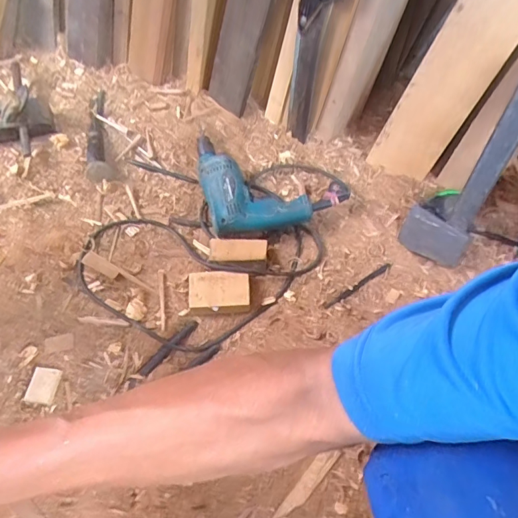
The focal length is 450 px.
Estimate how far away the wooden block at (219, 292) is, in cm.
73.0
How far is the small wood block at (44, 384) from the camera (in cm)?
65.3
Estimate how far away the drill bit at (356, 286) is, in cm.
74.8
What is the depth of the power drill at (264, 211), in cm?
81.8
